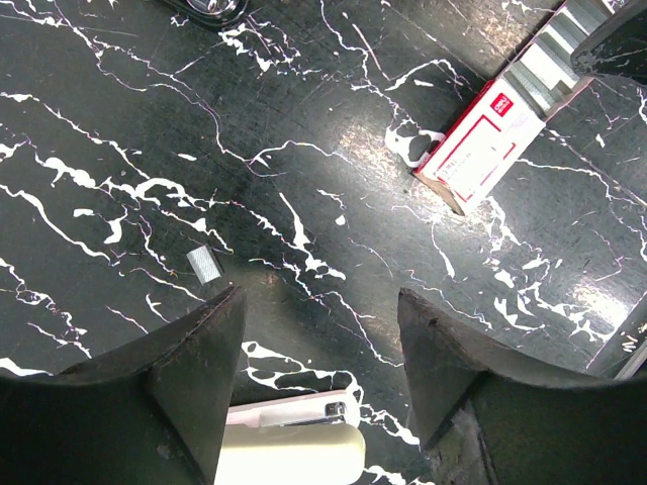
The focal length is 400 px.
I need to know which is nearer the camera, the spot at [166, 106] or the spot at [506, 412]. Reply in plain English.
It's the spot at [506, 412].
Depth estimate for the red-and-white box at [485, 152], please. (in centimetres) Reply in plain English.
22.2 centimetres or so.
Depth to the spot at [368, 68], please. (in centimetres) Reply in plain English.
About 22.1 centimetres from the camera.
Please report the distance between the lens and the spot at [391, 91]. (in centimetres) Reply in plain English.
22.4 centimetres, roughly.
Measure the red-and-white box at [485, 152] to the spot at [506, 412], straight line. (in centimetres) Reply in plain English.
~18.8 centimetres
